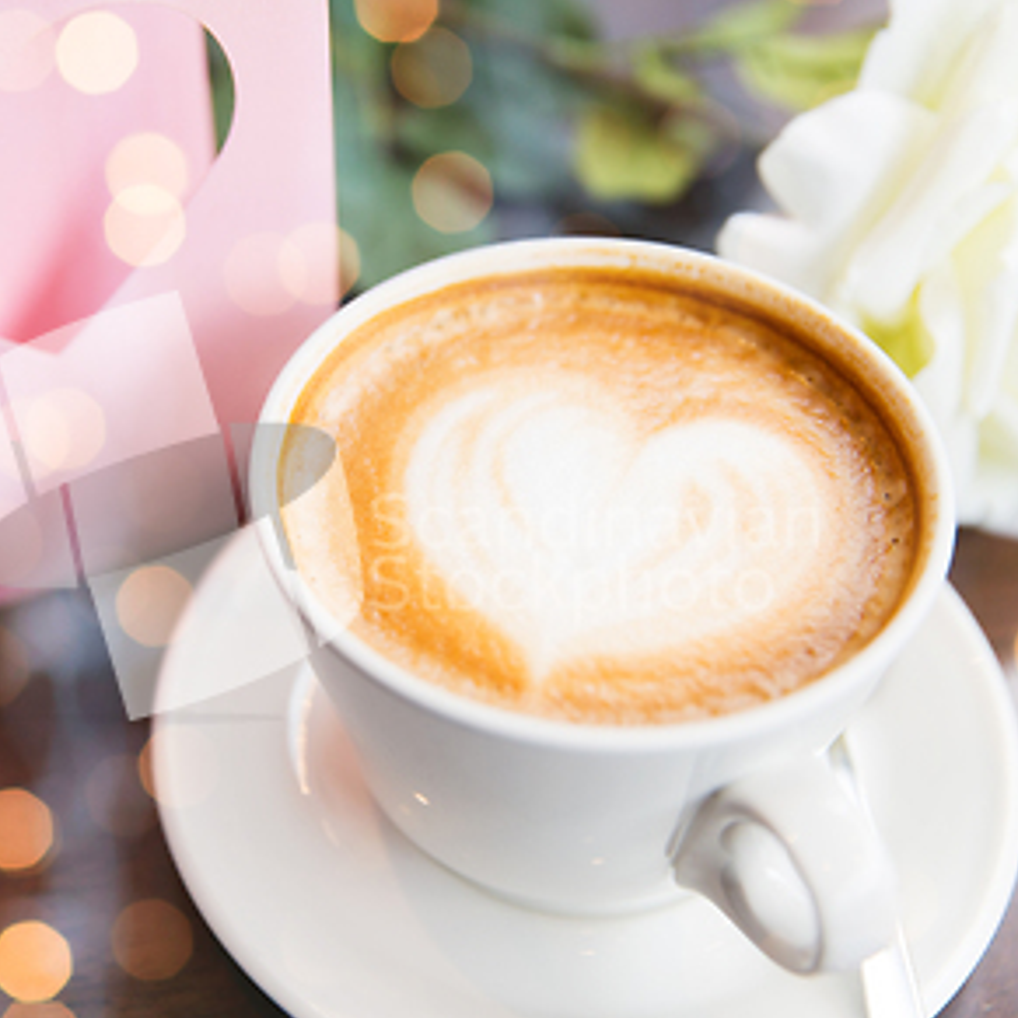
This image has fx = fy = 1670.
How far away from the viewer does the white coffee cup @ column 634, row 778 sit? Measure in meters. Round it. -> Looks like 0.21 meters.
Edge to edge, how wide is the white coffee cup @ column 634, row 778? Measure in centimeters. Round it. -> Around 10 centimeters across.
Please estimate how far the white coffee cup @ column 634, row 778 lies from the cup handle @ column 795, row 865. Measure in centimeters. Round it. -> ~2 centimeters
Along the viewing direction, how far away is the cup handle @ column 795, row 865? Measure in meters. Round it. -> Somewhere near 0.21 meters.
